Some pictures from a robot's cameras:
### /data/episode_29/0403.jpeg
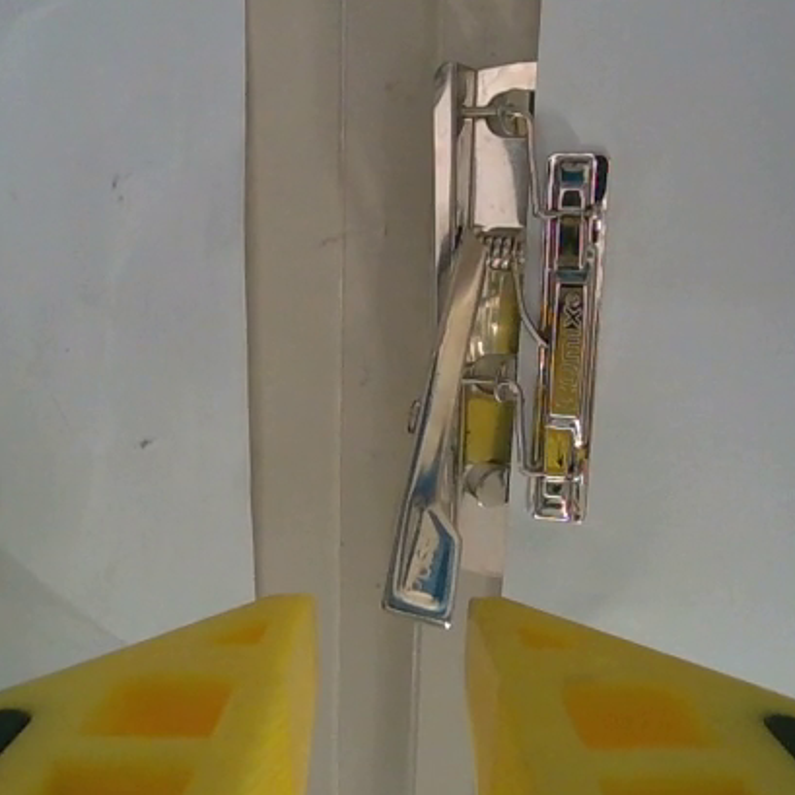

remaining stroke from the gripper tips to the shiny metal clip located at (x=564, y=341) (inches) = 2.5
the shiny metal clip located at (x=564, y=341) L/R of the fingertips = right
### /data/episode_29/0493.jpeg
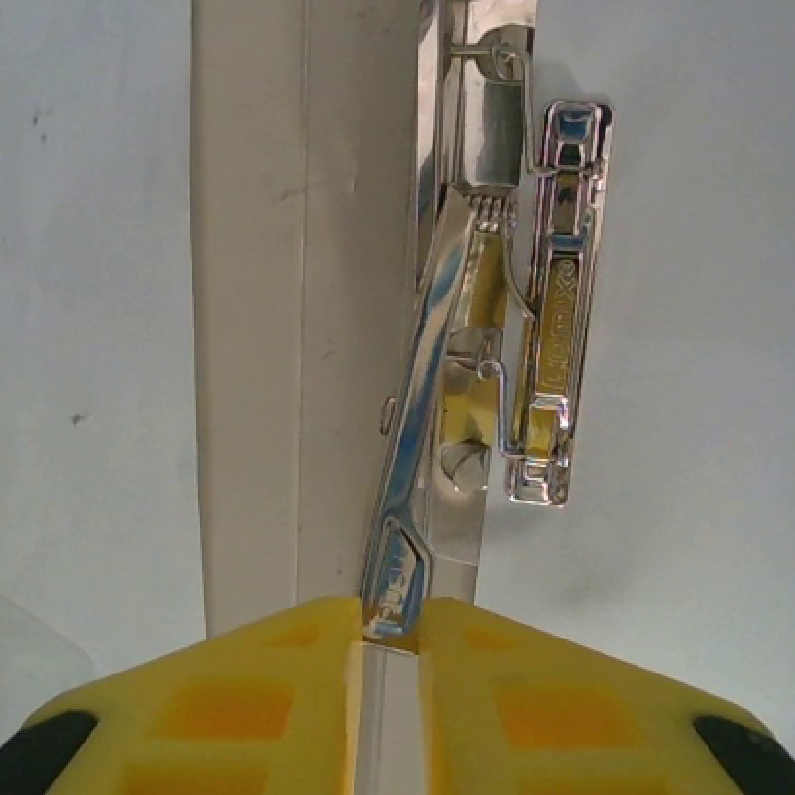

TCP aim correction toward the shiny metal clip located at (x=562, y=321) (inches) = right 1.1; up 0.8
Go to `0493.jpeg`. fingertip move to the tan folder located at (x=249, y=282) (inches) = left 1.0; up 0.9; forward 2.5
